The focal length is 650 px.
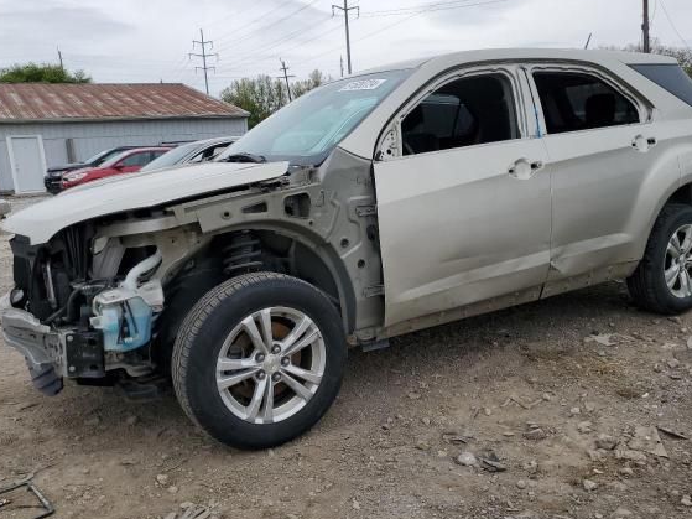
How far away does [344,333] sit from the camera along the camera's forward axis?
3.34 metres

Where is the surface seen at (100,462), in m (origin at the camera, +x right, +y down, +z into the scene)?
(-1.19, 0.99, 3.19)

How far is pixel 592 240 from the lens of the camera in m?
4.17

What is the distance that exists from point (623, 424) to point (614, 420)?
53 millimetres

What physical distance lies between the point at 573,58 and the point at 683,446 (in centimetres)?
248

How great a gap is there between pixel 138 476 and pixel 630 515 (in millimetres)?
2143

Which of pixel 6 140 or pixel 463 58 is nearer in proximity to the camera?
pixel 463 58

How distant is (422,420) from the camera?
3.42 metres

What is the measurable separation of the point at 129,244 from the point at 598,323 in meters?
3.34

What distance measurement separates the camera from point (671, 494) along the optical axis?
265cm

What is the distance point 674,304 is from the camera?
4.67 metres

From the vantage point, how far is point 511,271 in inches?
152

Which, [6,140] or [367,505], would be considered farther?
[6,140]

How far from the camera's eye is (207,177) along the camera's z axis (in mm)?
3096

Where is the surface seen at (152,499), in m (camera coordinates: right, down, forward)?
(-0.83, 1.04, 2.83)

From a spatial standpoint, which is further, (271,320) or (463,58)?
(463,58)

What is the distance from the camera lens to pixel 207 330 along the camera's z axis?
2914 mm

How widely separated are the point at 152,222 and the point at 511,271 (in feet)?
6.82

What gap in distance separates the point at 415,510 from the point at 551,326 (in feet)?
8.11

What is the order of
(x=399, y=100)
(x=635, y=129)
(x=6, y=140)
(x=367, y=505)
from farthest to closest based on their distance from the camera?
(x=6, y=140), (x=635, y=129), (x=399, y=100), (x=367, y=505)

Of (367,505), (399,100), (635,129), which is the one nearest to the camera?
(367,505)

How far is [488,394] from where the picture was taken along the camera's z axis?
3694mm

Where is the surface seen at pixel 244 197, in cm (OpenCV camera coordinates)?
(-48, -29, 308)
